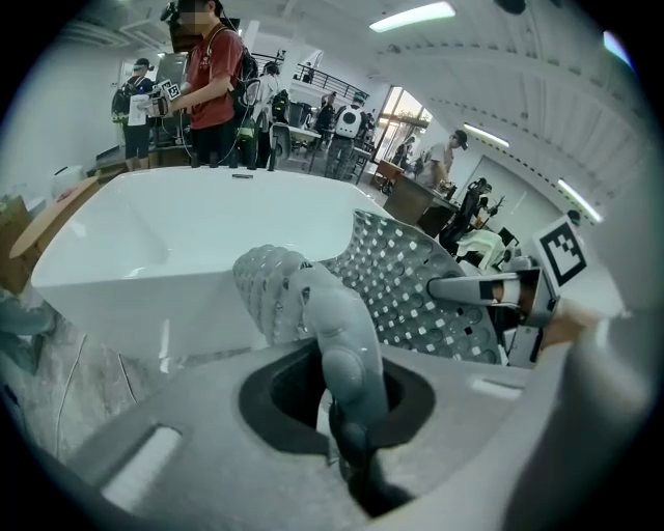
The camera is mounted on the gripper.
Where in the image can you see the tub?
column 197, row 223
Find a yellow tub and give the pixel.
yellow tub not visible
